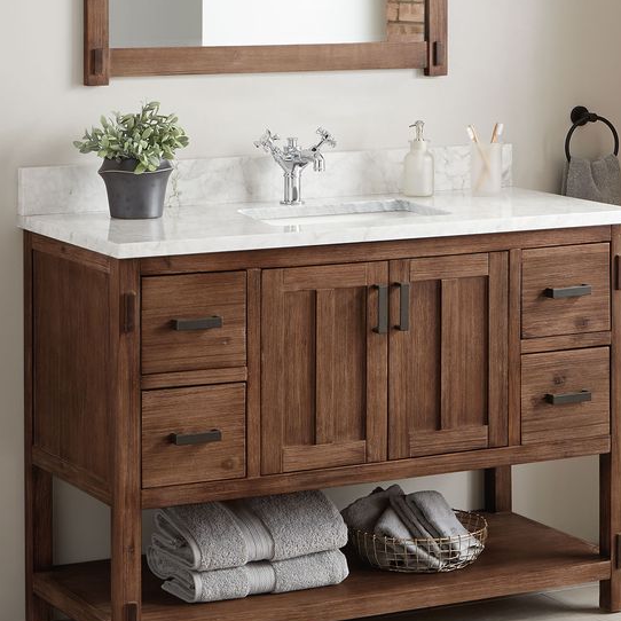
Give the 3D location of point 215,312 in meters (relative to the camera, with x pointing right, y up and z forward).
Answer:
(-0.18, 0.00, 4.84)

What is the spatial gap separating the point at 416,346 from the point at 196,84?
814mm

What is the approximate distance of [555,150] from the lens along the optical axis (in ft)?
20.2

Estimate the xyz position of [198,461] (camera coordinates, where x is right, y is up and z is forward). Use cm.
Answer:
(-22, -30, 488)

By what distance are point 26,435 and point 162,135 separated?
75cm

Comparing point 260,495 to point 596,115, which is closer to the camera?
point 260,495

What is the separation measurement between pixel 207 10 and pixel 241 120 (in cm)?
28

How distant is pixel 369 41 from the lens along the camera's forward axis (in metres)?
5.75

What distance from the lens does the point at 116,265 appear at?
15.4 feet

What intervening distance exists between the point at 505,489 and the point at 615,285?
3.09ft

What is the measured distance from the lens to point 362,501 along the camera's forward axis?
5.65 meters

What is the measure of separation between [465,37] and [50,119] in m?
1.15

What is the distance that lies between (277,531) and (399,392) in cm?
38

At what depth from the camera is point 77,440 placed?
5.07 meters

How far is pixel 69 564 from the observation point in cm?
554

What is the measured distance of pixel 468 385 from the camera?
5287 mm

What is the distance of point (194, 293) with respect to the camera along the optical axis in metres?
4.80

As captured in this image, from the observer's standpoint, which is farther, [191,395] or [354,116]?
[354,116]

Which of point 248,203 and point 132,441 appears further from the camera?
point 248,203

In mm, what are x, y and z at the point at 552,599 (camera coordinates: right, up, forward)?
(565, -674, 5782)

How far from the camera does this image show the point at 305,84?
5.70 meters
